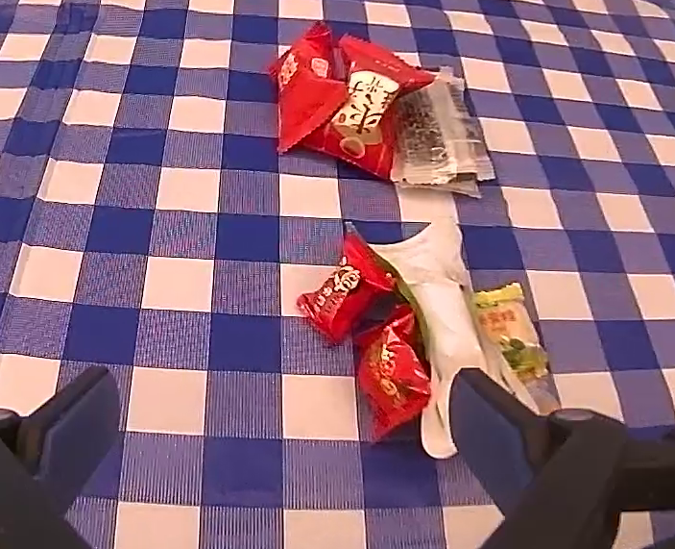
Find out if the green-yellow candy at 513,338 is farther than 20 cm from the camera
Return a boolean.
true
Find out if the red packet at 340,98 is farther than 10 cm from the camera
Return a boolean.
true
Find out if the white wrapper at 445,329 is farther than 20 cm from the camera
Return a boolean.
true
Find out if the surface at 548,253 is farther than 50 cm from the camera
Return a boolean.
false
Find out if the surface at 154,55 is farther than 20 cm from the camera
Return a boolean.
true
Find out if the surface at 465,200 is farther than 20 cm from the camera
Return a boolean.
true
